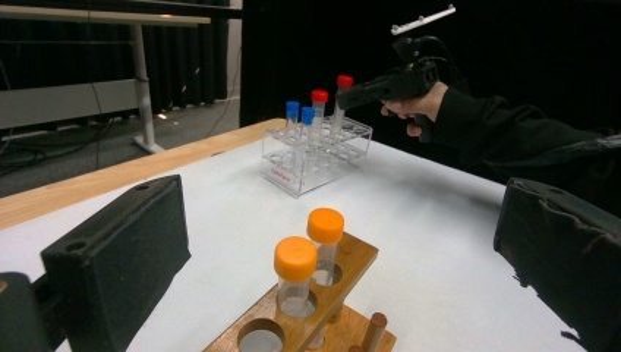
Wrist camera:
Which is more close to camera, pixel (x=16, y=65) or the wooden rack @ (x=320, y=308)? wooden rack @ (x=320, y=308)
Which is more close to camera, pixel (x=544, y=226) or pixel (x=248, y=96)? pixel (x=544, y=226)
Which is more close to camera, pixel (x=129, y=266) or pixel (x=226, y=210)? pixel (x=129, y=266)
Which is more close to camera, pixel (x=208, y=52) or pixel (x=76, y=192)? pixel (x=76, y=192)
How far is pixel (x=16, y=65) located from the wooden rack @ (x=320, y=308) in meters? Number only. 2.009
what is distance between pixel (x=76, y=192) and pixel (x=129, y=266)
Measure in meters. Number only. 0.438
